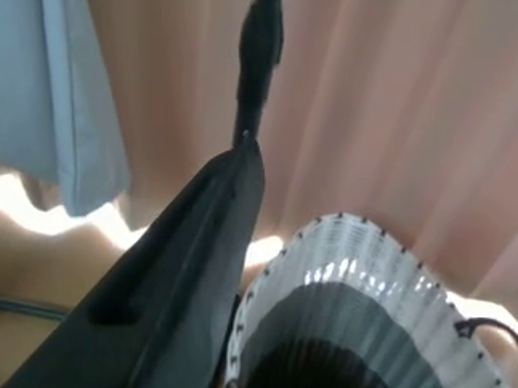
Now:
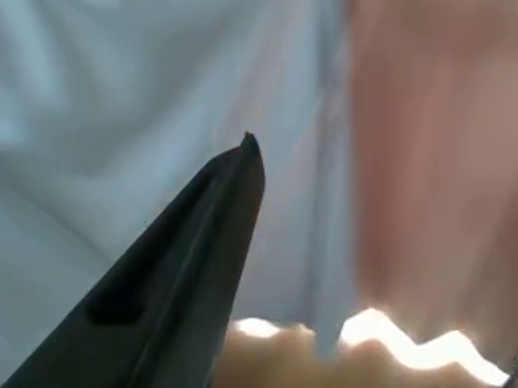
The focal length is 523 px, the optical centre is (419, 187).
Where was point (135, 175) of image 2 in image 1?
out of view
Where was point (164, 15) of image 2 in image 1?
out of view
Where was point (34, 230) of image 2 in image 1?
out of view
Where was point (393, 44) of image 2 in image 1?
out of view
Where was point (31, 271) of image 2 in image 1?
out of view
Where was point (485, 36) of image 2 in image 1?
out of view
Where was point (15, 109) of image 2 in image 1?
out of view
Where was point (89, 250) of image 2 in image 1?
out of view
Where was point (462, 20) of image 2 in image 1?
out of view
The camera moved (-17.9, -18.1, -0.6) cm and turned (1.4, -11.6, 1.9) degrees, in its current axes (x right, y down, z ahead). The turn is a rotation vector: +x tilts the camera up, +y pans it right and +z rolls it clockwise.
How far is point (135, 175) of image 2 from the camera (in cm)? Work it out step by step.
Match in image 1: out of view, so can't triangulate
Depth ~ 39.7 cm
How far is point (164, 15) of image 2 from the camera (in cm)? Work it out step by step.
Match in image 1: out of view, so can't triangulate
Depth ~ 30.9 cm
